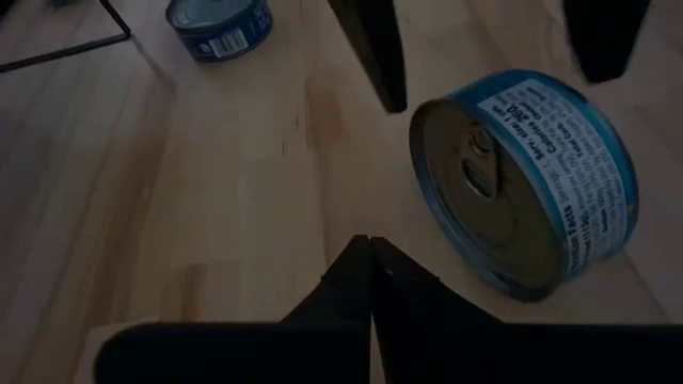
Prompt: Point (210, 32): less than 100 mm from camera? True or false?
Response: false

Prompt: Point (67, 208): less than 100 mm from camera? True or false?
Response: false

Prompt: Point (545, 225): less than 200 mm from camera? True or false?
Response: true

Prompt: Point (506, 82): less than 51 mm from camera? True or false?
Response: false

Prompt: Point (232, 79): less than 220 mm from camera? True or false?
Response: false

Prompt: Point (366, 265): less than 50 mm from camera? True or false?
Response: false

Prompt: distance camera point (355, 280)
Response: 75 mm

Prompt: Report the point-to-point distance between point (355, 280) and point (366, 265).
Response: 9 mm

